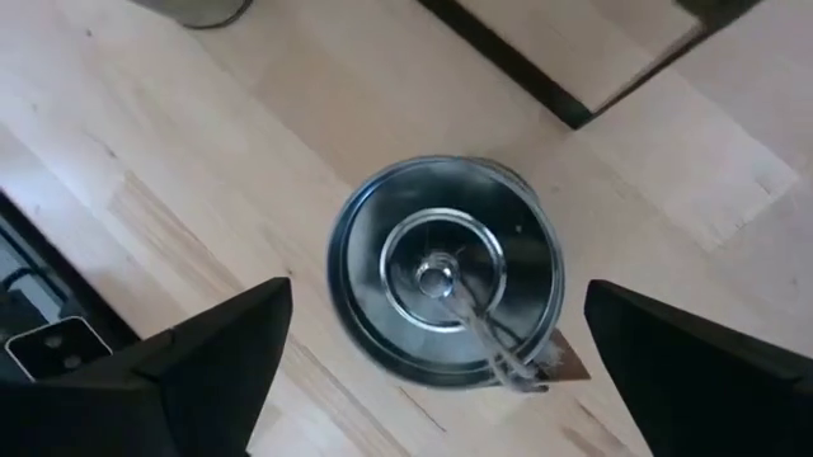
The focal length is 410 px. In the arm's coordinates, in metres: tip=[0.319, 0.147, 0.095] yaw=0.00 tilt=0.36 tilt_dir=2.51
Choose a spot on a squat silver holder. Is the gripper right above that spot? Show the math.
Squat silver holder: pixel (443, 274)
Spot straight below the gripper: (456, 277)
Offset right in the image ≈ -0.004 m
Offset up in the image ≈ 0.001 m
Image right, in the arm's axes = (cos(yaw), sin(yaw)) = (cos(0.00), sin(0.00)) = (1.000, 0.000)
Image up, in the arm's axes = (-sin(yaw), cos(yaw)) = (0.000, 1.000)
Move = offset right * image right + offset up * image up = -0.004 * (1.000, 0.000) + 0.001 * (0.000, 1.000) = (-0.004, 0.001) m
Goal = tip + move = (0.319, 0.147) + (-0.004, 0.001) = (0.315, 0.148) m
Length of the move = sqrt((-0.004)^2 + 0.001^2) = 0.004 m
Lined up (within 0.02 m)? 0.004 < 0.02, so yes
